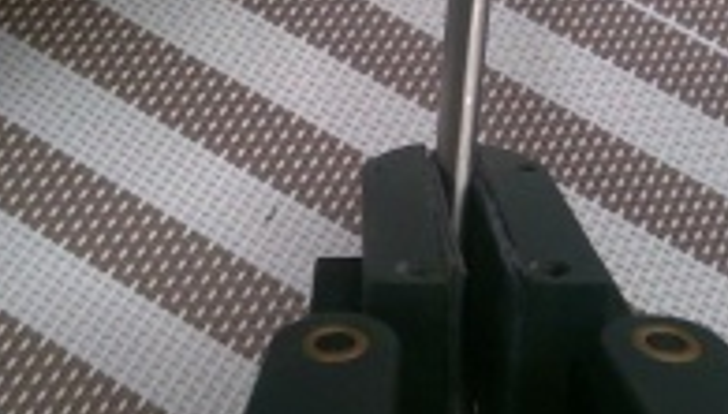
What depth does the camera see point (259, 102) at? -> approximately 4.8 inches
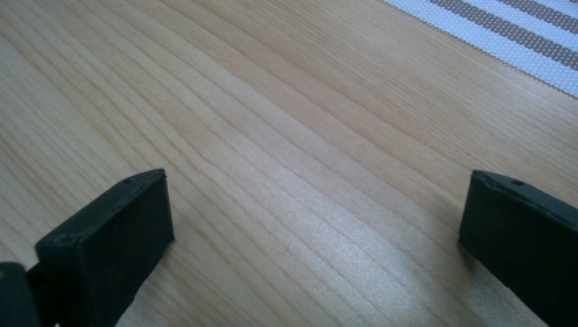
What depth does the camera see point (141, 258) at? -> approximately 2.8 inches
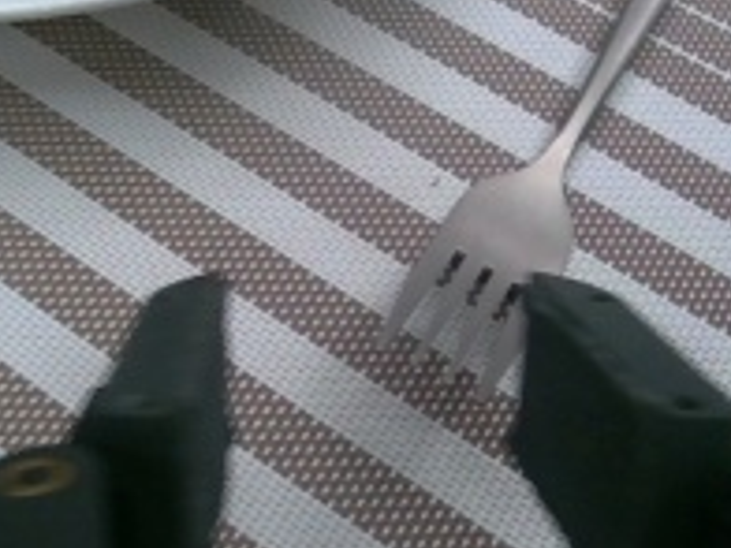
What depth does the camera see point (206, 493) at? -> approximately 3.1 inches
